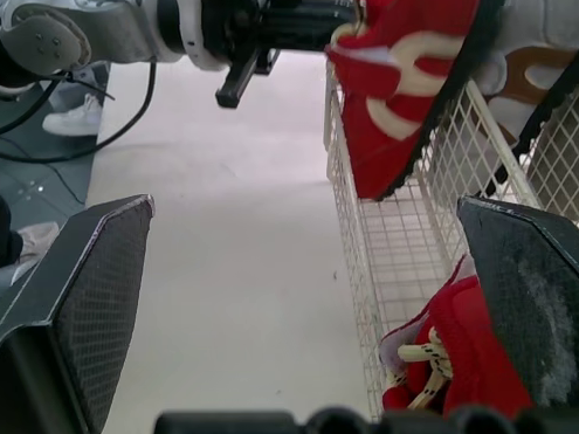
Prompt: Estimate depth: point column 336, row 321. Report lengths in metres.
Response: 0.305

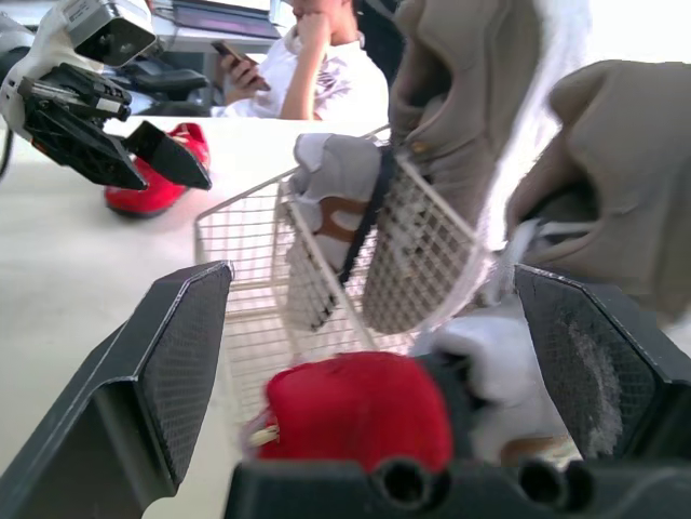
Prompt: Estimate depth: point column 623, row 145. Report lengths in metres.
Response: 0.132

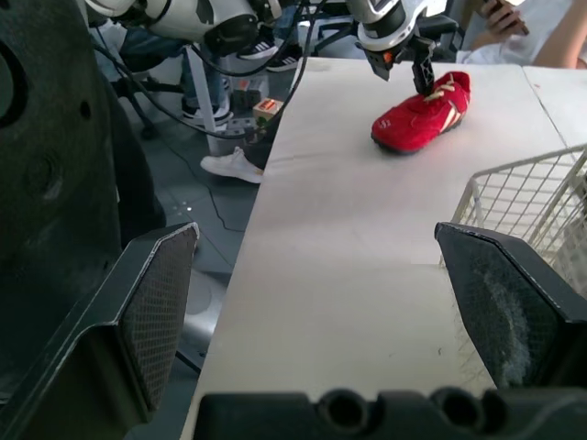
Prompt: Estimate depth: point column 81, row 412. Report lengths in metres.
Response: 0.057

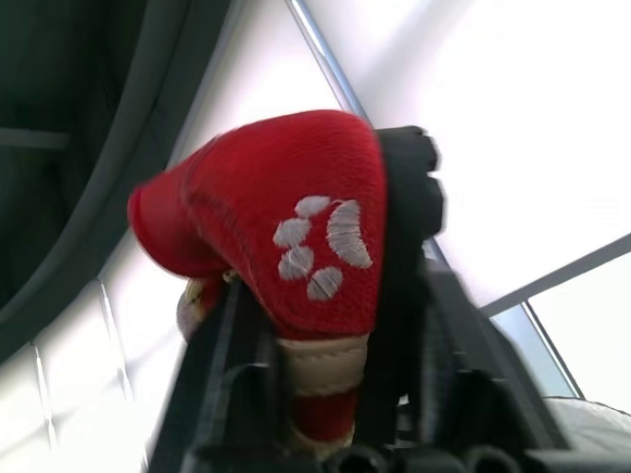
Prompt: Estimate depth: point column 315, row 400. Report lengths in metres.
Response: 0.081

